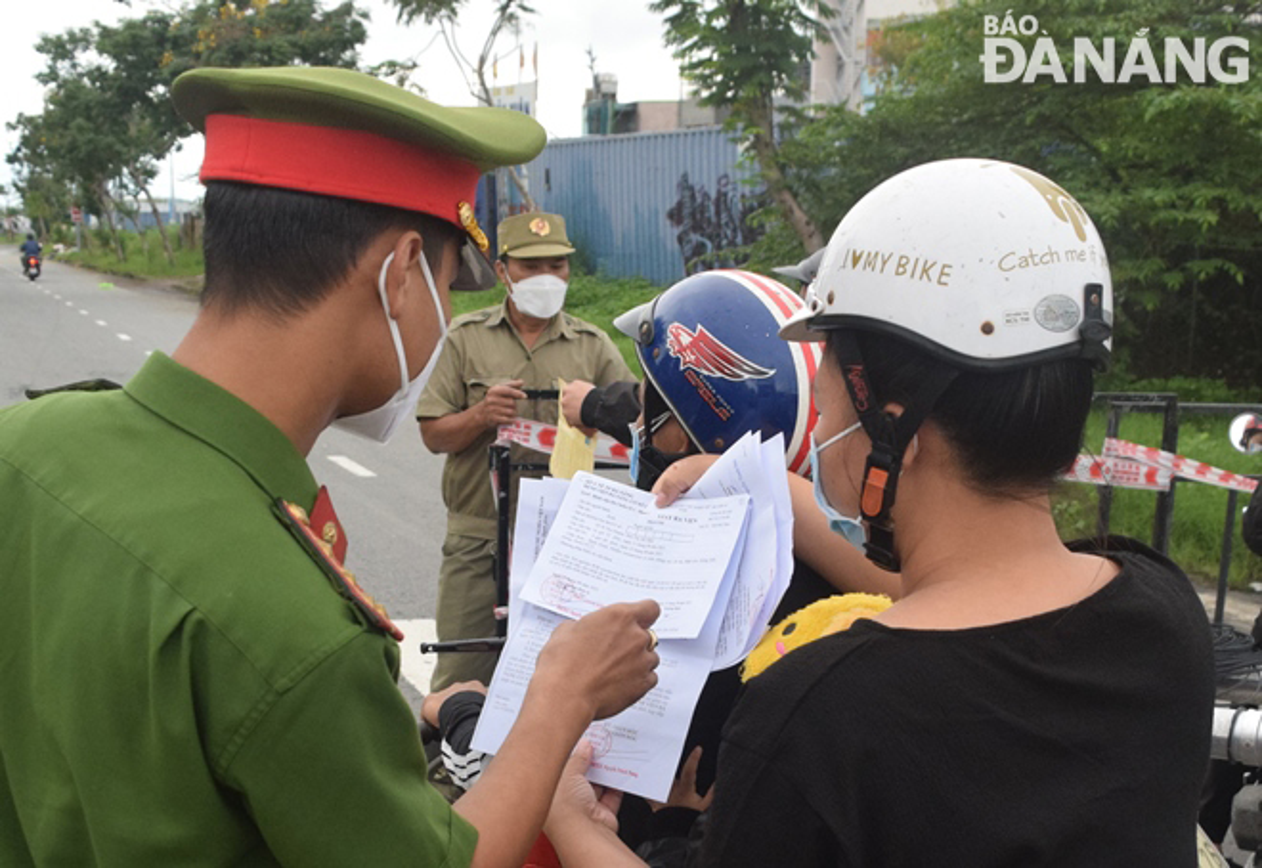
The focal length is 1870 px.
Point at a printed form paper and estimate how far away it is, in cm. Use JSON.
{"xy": [626, 733], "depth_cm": 157.1}
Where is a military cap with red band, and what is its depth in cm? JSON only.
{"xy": [356, 144], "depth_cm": 138.6}
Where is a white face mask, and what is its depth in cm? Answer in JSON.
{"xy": [408, 389], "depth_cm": 149.0}
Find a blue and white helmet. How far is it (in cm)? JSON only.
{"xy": [729, 360], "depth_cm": 175.7}
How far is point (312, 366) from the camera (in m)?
1.385
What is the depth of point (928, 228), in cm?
134.7
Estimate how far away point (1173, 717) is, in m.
1.318
